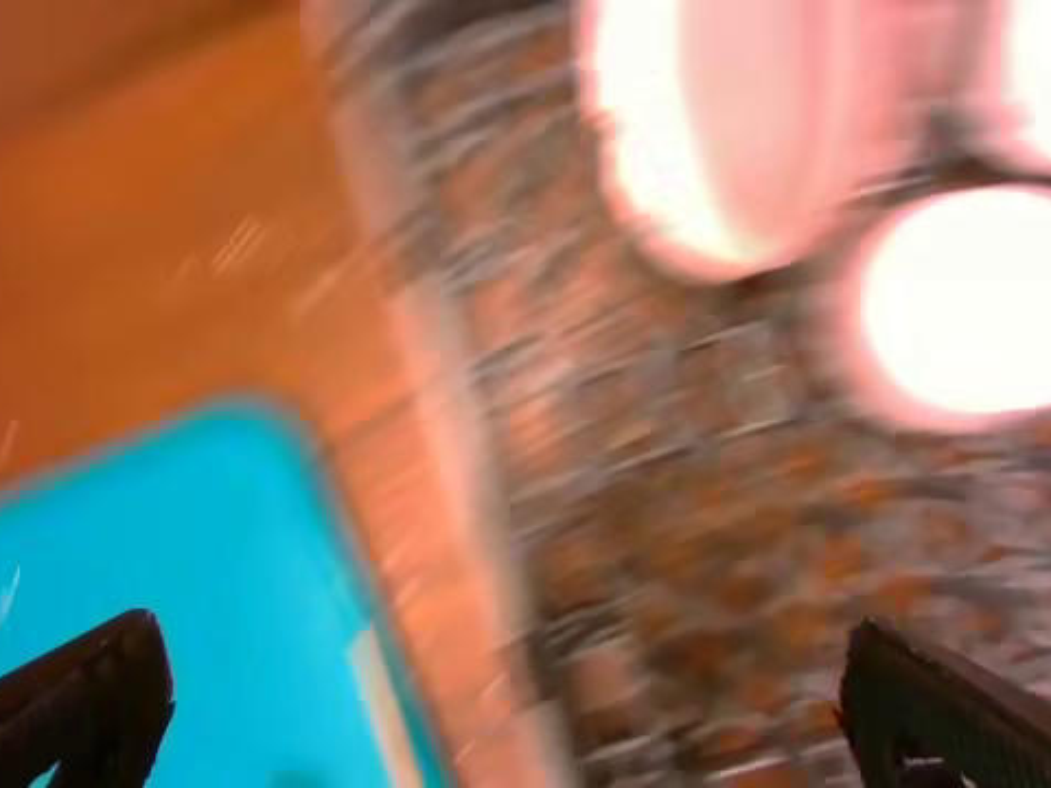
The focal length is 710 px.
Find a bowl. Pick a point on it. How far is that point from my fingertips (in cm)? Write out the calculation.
Where the fingertips would meet: at (502, 651), depth ≈ 9.5 cm
Bowl: at (995, 296), depth ≈ 29.8 cm
Forward = object depth − fingertip depth = 29.8 − 9.5 = 20.3 cm
Right of the fingertips ≈ 20.8 cm
Down from the fingertips ≈ -7.5 cm
Straight-line distance = √(forward² + right² + down²) = √(20.3² + 20.8² + (-7.5)²) = 30.0 cm
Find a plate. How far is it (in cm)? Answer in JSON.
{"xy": [719, 110], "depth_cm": 32.1}
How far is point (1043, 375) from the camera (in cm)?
29.6
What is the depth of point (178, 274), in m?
0.422
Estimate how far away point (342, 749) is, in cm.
39.5
